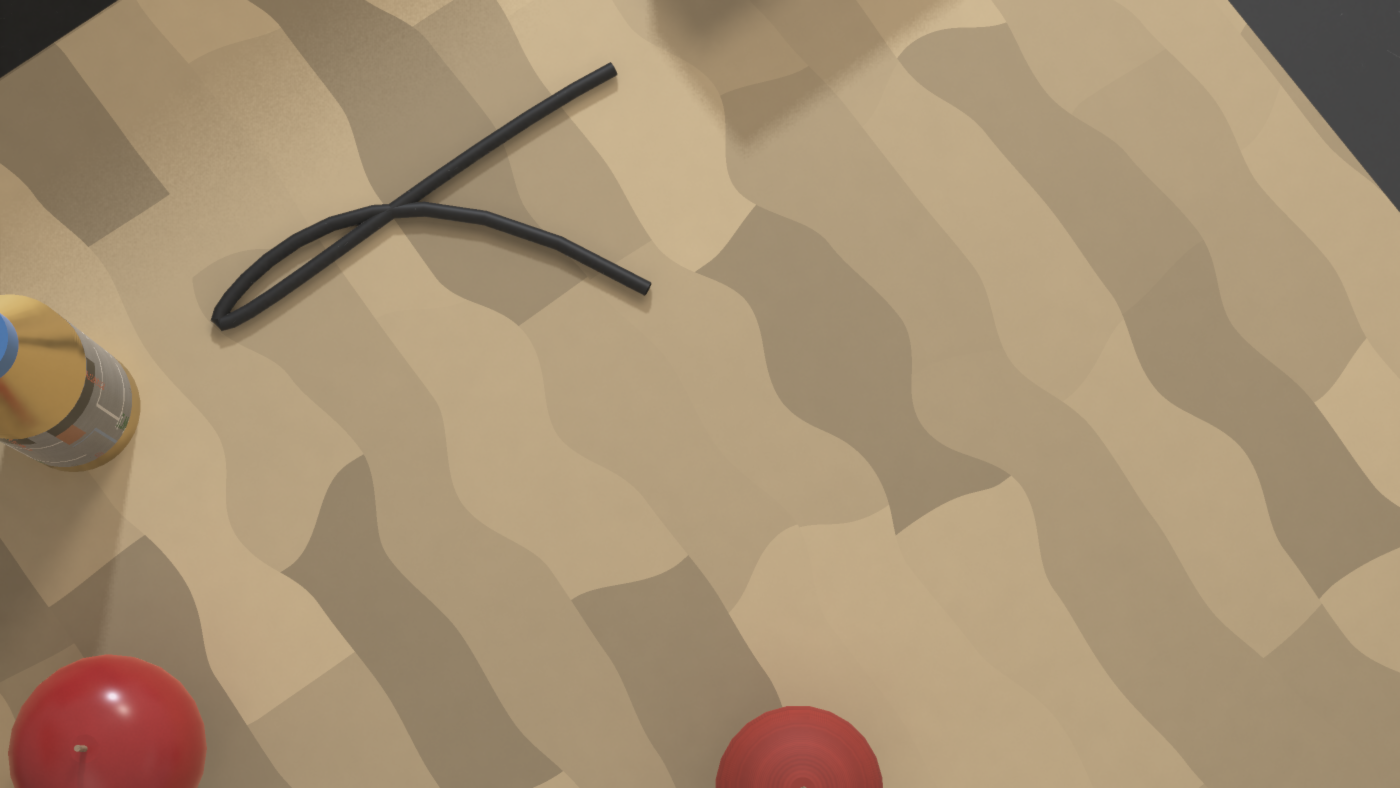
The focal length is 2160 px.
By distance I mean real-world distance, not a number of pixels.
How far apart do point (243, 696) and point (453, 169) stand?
252mm

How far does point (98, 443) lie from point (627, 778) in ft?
0.883

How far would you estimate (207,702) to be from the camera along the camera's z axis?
0.938 m

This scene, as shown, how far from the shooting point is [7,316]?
84.0 centimetres

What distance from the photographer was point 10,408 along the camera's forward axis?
845 millimetres

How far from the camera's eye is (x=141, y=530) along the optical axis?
95.2cm

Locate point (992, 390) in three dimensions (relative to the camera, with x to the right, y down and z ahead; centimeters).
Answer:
(13.1, -0.2, 96.5)

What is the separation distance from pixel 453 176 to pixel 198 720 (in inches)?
10.48

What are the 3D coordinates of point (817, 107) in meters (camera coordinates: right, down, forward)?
(0.054, -0.131, 0.990)

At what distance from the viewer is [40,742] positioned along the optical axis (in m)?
0.866

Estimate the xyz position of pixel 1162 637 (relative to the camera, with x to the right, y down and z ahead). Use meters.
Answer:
(0.202, 0.107, 0.945)

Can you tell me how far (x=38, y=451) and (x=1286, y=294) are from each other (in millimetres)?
550

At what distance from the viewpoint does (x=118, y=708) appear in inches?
34.21

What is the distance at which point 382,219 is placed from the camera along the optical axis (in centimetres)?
97.2

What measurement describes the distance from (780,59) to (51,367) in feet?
1.168

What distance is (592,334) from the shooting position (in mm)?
969

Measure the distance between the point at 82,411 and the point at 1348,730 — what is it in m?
0.555

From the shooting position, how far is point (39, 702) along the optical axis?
876mm
